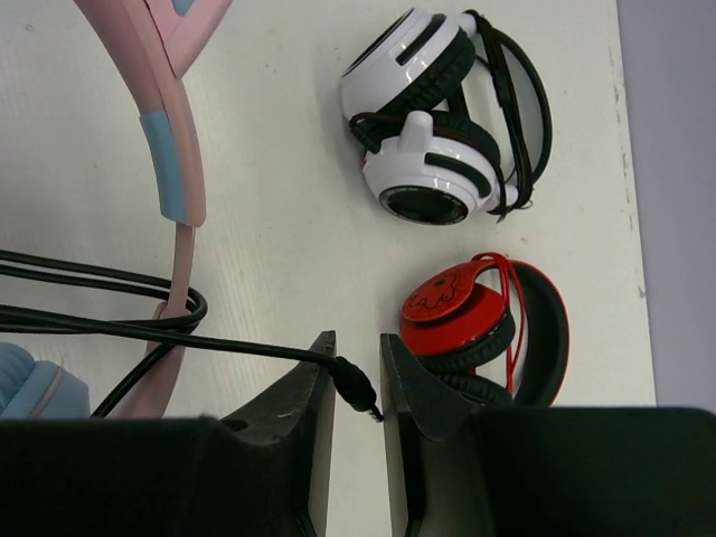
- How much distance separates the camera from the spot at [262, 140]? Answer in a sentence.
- Looking through the camera, the spot at [262, 140] is about 32.2 cm away.
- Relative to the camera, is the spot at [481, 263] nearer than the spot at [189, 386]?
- no
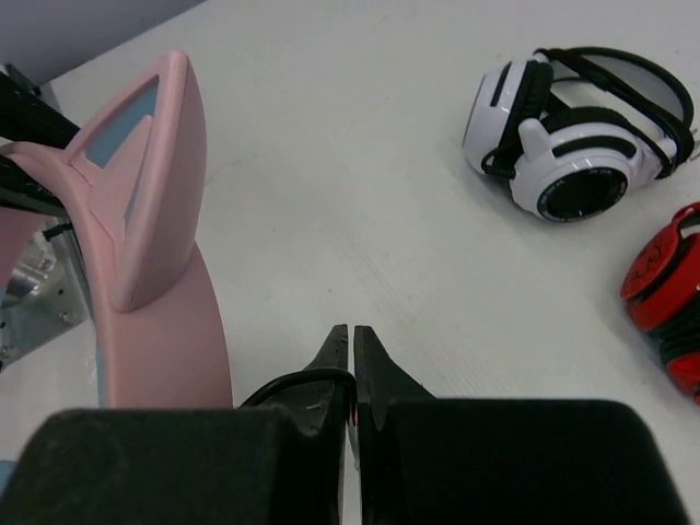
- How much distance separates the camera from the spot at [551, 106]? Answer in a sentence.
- Looking through the camera, the spot at [551, 106] is about 36.8 cm away.
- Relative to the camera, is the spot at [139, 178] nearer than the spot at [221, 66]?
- yes
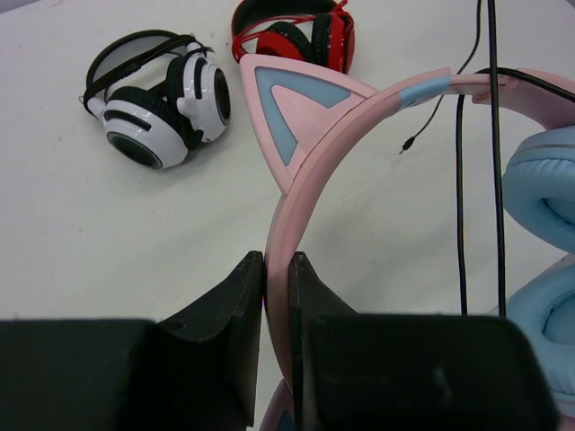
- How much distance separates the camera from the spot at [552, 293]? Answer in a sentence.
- Looking through the camera, the spot at [552, 293] is about 19.1 cm away.
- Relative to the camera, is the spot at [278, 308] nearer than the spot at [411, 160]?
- yes
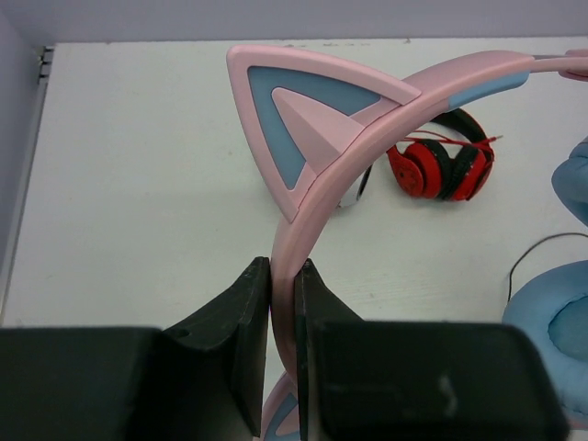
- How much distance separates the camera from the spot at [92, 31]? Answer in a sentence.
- Looking through the camera, the spot at [92, 31] is about 61.7 cm away.
